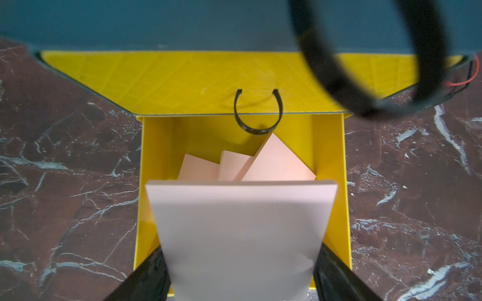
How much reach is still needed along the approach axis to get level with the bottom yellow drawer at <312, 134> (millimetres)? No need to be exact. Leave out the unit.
138
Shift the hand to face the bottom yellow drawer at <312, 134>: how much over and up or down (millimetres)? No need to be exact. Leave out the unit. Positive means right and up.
(+91, +8)
